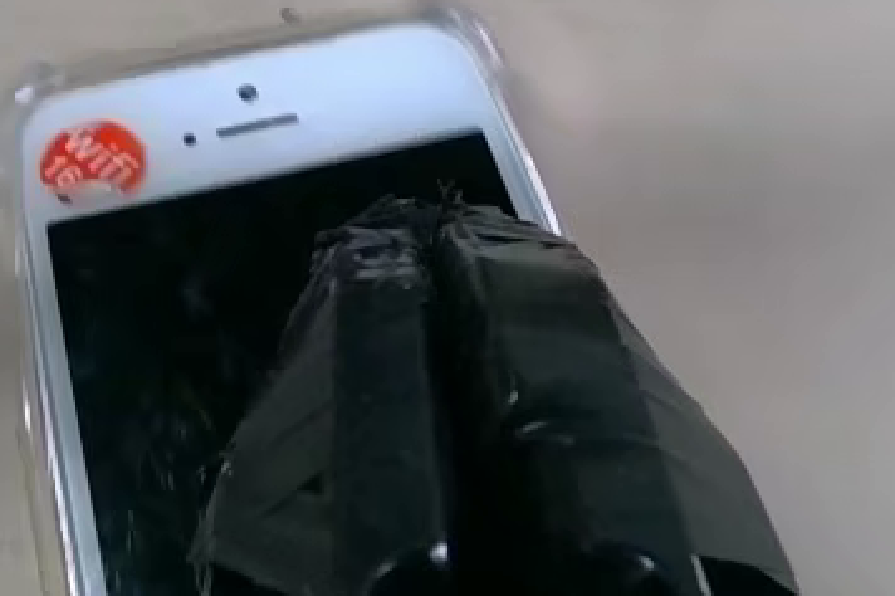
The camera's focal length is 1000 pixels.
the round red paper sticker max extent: 0.4 inches
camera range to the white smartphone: 4.3 inches
